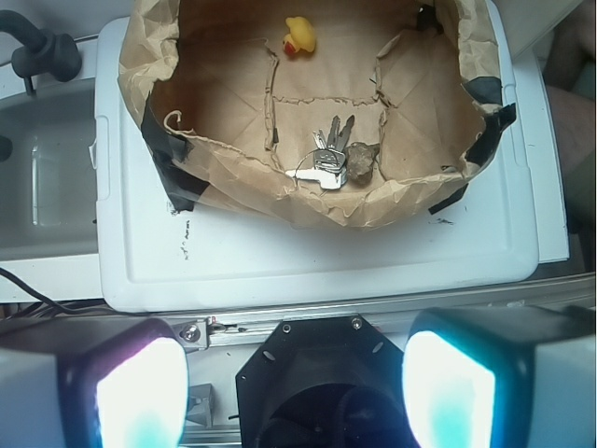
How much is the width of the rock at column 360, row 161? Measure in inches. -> Maybe 0.9 in.
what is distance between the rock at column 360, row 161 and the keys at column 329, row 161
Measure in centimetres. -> That's roughly 3.1 cm.
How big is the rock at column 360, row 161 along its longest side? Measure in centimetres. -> It measures roughly 3.8 cm.
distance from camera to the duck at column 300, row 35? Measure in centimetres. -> Its depth is about 27.2 cm.
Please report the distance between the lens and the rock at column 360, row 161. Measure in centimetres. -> About 26.1 cm.
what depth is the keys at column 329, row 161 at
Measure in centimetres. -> Its depth is about 28.0 cm.
